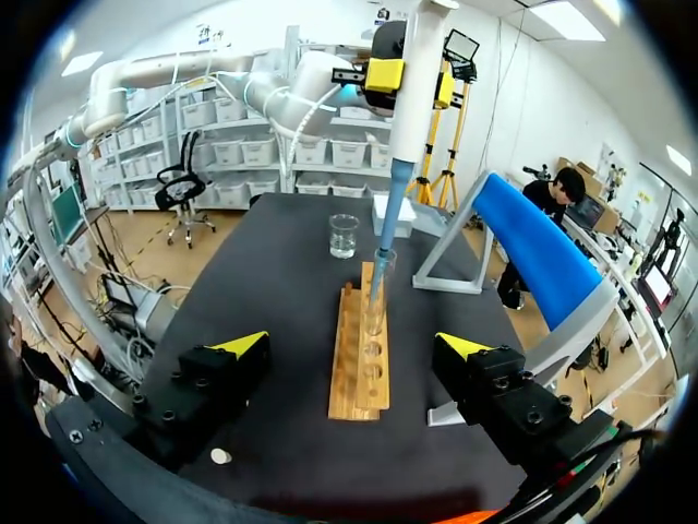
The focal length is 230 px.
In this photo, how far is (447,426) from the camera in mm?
240

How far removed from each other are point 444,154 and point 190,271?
2.588m

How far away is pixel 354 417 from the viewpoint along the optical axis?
0.245 metres

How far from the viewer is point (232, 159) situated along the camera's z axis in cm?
176.4

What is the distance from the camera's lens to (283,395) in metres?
0.270

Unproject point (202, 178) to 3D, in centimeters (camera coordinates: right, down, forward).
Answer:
(-162.1, -81.6, 198.7)

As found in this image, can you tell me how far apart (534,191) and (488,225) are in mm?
1281

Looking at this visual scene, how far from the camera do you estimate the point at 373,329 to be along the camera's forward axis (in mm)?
276

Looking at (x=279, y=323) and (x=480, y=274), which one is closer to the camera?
(x=279, y=323)

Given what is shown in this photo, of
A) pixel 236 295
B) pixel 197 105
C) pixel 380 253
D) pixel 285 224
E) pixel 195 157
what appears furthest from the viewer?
pixel 195 157

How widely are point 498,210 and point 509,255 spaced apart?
3.03 inches

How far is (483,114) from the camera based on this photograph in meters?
1.825

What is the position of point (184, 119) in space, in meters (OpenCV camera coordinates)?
(-1.583, -1.267, 1.441)

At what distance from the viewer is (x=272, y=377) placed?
291mm

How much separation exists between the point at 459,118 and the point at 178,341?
2201mm

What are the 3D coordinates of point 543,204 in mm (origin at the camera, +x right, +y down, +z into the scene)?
(1202, -315, 1062)

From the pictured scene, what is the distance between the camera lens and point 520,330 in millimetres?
1287

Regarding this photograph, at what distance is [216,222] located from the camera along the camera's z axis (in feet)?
6.540

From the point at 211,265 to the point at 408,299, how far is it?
0.445 m

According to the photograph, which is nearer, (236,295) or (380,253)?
(380,253)

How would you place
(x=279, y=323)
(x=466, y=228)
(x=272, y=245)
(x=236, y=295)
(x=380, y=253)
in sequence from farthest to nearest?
1. (x=466, y=228)
2. (x=272, y=245)
3. (x=236, y=295)
4. (x=279, y=323)
5. (x=380, y=253)

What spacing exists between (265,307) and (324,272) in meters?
0.148

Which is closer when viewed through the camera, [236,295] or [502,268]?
[236,295]
